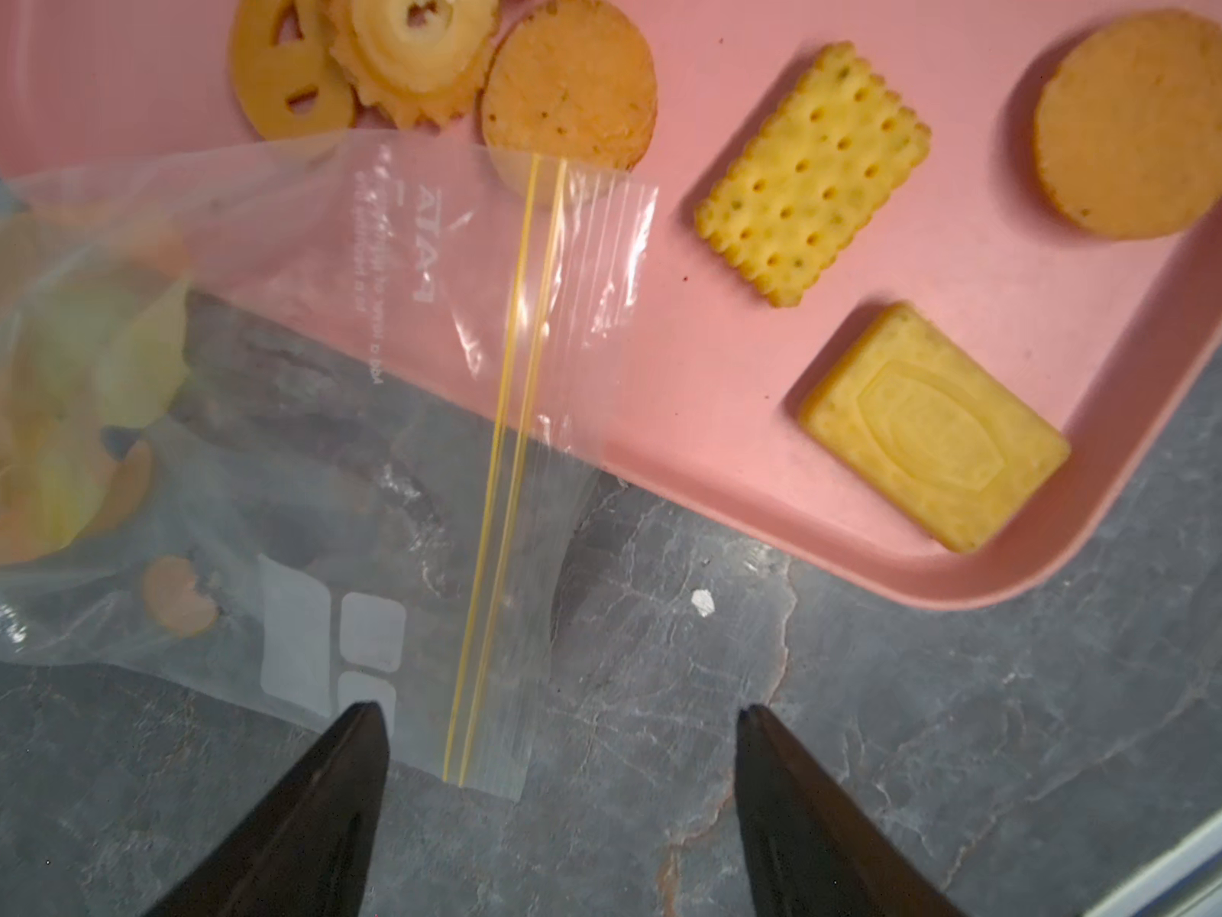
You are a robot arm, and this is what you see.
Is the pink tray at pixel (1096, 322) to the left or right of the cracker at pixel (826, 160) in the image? right
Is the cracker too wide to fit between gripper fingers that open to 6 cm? no
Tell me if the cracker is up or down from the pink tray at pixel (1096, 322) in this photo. up
